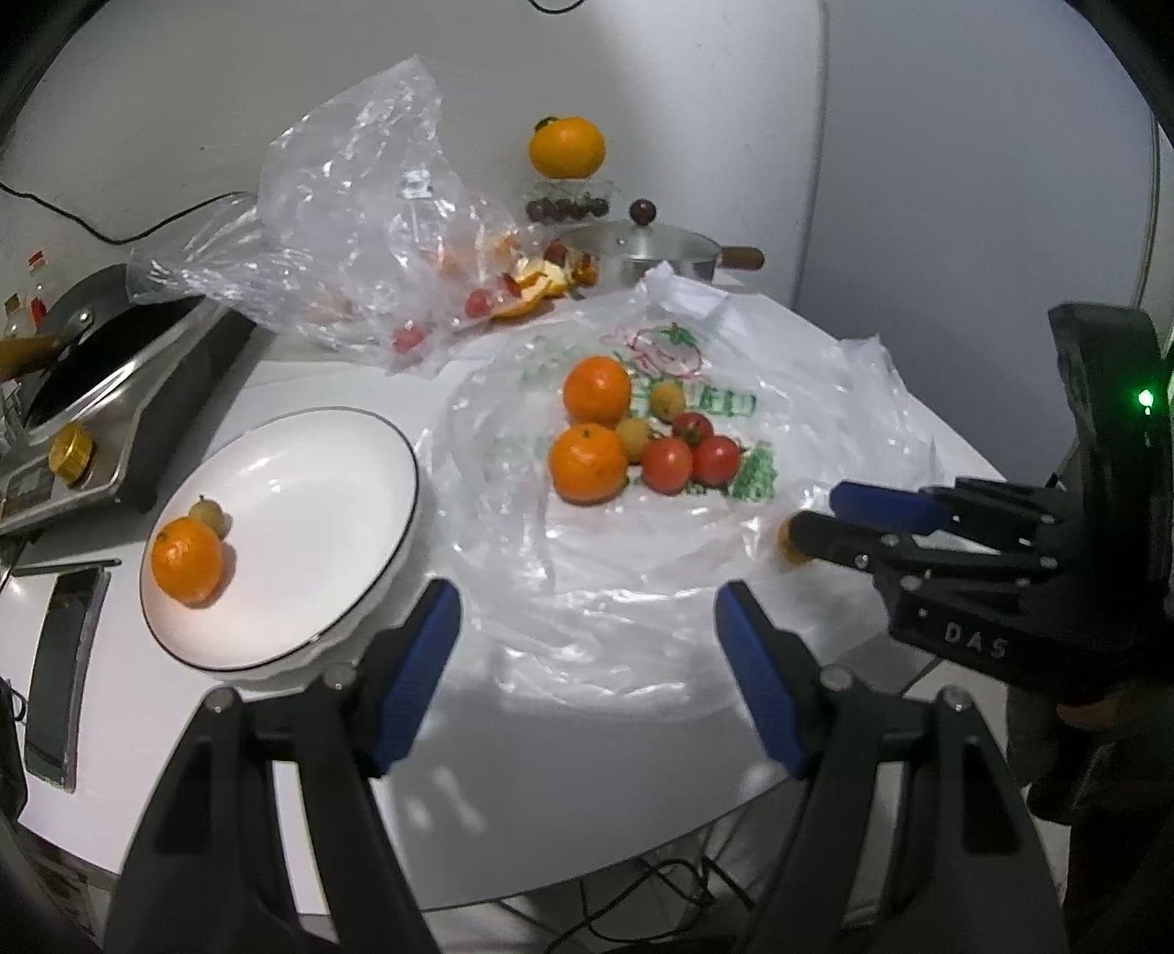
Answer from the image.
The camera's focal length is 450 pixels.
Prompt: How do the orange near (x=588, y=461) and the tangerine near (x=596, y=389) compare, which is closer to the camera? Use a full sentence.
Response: In the comparison between the orange near (x=588, y=461) and the tangerine near (x=596, y=389), the closer to the camera is the orange.

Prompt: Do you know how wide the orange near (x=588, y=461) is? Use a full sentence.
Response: The physical width of the orange near (x=588, y=461) comes out to 39 mm.

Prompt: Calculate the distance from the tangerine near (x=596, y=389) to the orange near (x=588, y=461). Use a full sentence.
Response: As the crow flies, the tangerine near (x=596, y=389) to the orange near (x=588, y=461) is 58 mm.

